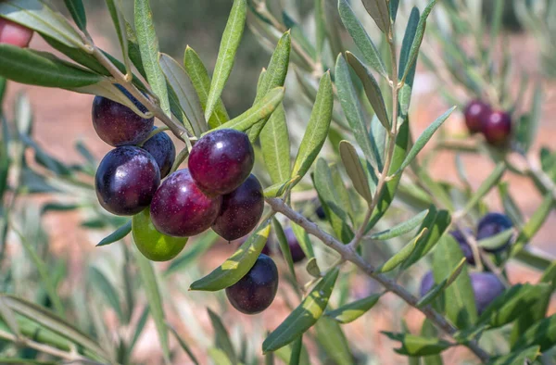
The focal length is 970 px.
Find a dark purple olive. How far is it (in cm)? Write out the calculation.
Pixel: (183, 207)
Endpoints: (153, 196), (215, 219)
Size in pixels = √((215 - 153)² + (219 - 196)²) = 66 px
Real size ≈ 1.9 cm
Distance = focal length · real size / size in pixels = 970 · 1.9 / 66 = 27.9 cm
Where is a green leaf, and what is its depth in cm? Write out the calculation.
Pixel: (354, 110)
Endpoints: (338, 55), (377, 168)
Size in pixels = √((377 - 338)² + (168 - 55)²) = 120 px
Real size ≈ 4.0 cm
Distance = focal length · real size / size in pixels = 970 · 4.0 / 120 = 32.3 cm
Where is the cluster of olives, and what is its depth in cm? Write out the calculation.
Pixel: (182, 193)
Endpoints: (93, 113), (276, 274)
Size in pixels = √((276 - 93)² + (274 - 113)²) = 244 px
Real size ≈ 7.2 cm
Distance = focal length · real size / size in pixels = 970 · 7.2 / 244 = 28.6 cm
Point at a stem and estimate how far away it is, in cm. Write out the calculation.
Pixel: (388, 147)
Endpoints: (353, 249), (392, 36)
Size in pixels = √((392 - 353)² + (249 - 36)²) = 217 px
Real size ≈ 7.3 cm
Distance = focal length · real size / size in pixels = 970 · 7.3 / 217 = 32.6 cm
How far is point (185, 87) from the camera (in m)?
0.295
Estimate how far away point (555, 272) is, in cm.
39.0
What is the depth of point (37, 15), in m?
0.256
